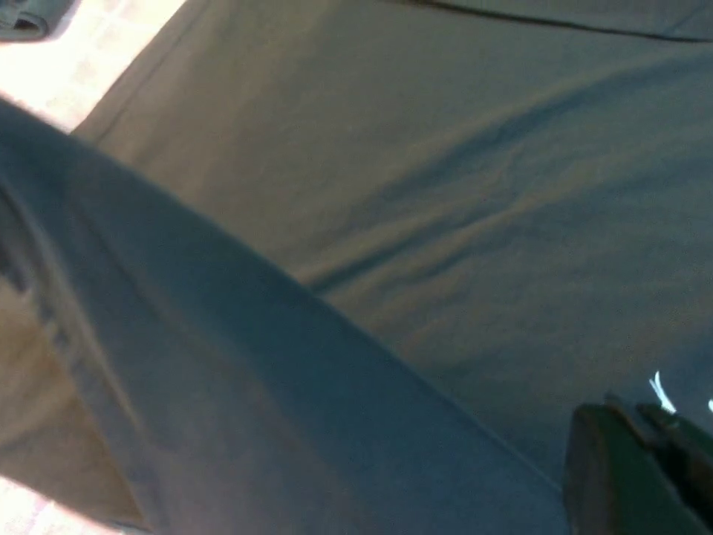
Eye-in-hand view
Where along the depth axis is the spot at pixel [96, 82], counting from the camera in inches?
22.3 inches.
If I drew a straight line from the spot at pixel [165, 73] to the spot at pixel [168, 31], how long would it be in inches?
2.0 inches.
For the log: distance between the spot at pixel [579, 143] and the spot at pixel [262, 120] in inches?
8.8 inches.
